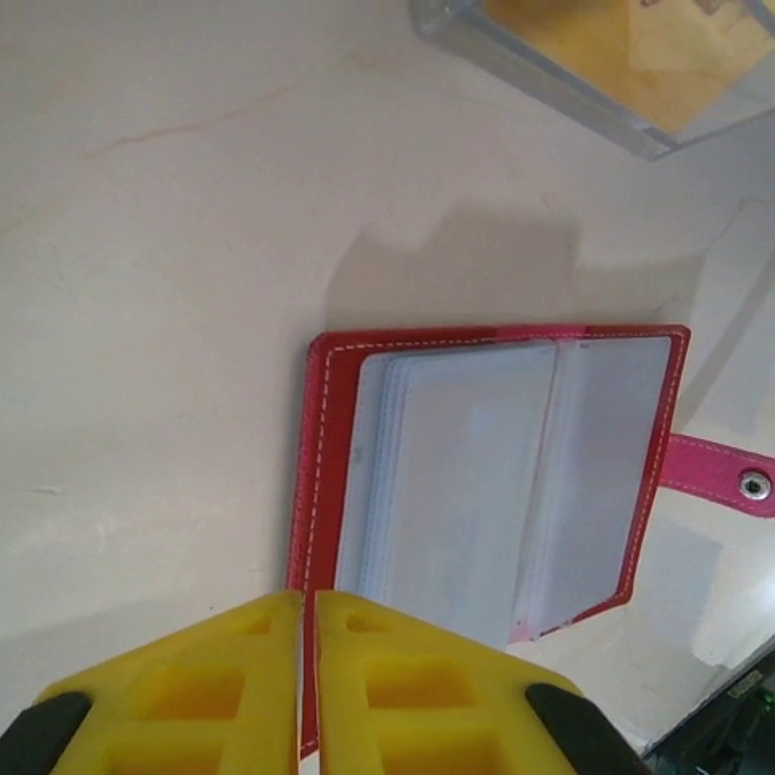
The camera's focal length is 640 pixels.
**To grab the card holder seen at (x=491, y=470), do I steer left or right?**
Right.

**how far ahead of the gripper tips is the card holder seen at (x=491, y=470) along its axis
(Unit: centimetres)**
7 centimetres.

